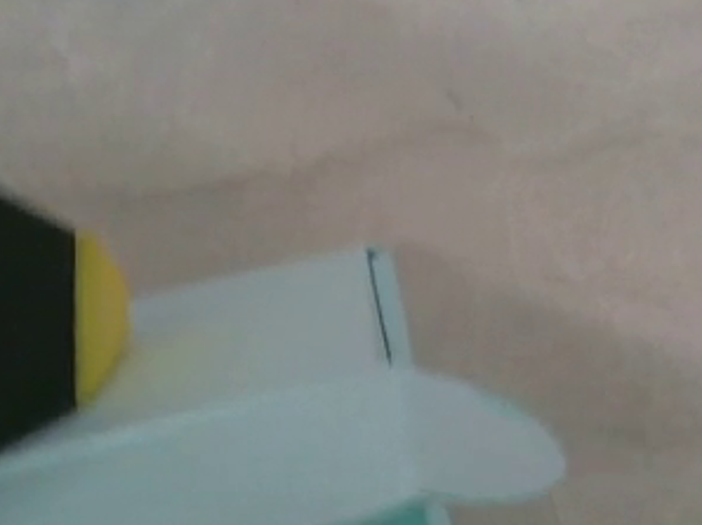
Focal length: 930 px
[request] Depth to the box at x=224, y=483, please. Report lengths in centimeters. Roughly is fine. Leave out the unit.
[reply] 15
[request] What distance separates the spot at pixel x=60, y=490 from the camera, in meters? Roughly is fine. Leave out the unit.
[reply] 0.15
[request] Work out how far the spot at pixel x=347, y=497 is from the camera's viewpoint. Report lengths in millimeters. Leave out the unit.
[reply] 138
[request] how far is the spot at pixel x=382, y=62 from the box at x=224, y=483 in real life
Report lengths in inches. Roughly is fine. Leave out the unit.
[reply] 10
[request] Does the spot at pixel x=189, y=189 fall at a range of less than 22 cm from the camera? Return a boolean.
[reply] false
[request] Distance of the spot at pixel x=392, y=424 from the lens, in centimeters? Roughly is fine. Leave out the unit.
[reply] 15
